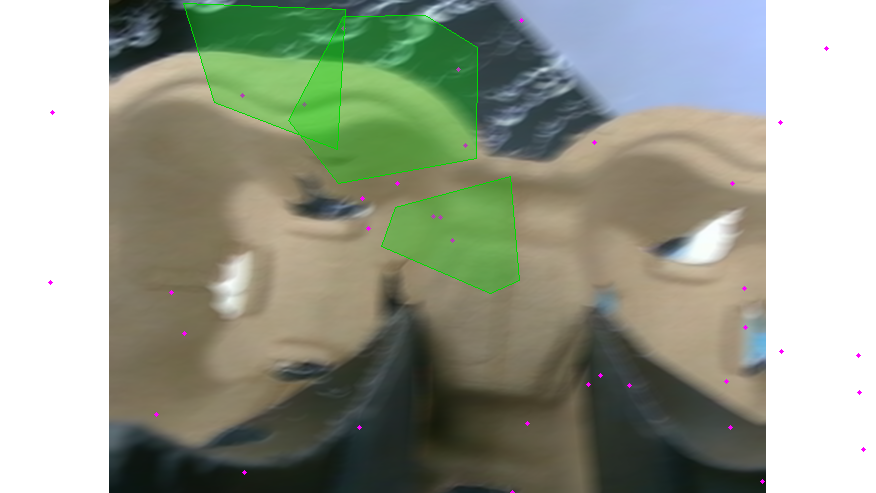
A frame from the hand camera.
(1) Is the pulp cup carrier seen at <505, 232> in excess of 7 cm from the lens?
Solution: Yep.
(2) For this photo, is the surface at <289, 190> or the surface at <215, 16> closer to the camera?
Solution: The surface at <289, 190>.
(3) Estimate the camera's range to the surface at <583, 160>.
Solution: About 13.7 cm.
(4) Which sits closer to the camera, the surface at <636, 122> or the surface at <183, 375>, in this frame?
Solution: The surface at <636, 122>.
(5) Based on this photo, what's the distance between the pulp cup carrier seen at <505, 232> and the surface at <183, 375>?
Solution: About 9.4 cm.
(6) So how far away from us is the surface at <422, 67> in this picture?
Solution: About 66.0 cm.
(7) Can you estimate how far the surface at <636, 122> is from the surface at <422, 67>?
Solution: About 54.9 cm.
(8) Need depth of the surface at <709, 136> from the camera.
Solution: About 13.6 cm.
